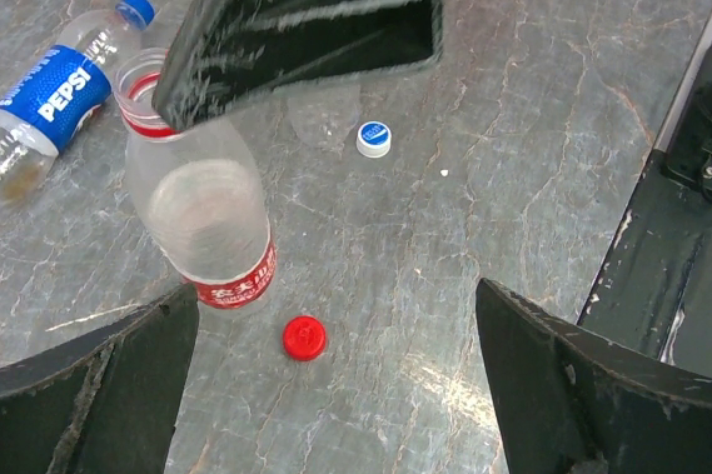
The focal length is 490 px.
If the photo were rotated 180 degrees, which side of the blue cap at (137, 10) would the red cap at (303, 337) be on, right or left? left
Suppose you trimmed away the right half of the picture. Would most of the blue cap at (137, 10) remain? yes
